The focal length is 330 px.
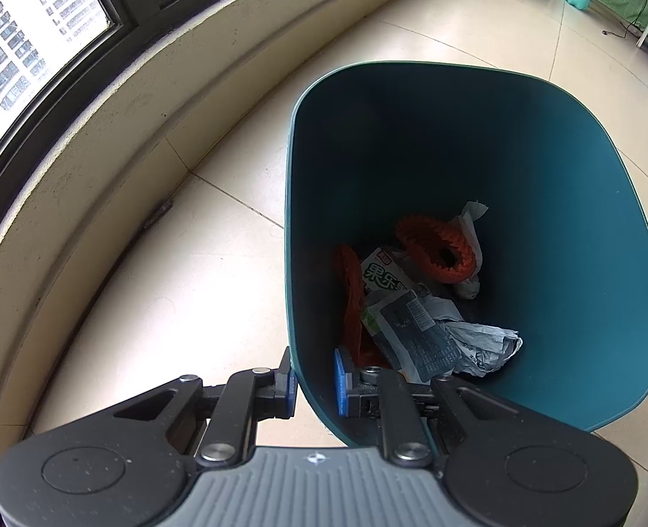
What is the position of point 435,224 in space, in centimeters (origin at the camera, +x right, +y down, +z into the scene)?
(12.8, -4.6, 36.8)

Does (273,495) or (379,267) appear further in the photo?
(379,267)

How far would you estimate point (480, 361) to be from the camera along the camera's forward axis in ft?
1.10

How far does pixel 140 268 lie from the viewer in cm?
50.0

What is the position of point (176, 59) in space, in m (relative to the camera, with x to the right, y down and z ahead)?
(-0.230, -0.326, 0.418)

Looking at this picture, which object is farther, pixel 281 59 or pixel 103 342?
pixel 281 59

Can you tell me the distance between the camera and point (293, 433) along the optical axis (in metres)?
0.39

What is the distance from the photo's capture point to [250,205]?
52.1 centimetres

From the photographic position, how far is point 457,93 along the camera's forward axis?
202 millimetres

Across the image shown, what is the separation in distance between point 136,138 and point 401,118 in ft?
1.37

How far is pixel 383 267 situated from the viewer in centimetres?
39.8

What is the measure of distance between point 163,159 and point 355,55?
45.7cm

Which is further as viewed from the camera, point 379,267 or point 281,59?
point 281,59

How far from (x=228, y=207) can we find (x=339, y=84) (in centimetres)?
38.2

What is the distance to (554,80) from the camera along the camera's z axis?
0.59m

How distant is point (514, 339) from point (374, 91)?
0.29 meters

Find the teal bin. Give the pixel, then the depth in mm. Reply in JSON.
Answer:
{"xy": [540, 202], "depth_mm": 262}

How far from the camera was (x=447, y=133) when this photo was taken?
25.9 centimetres

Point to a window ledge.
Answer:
(98,158)
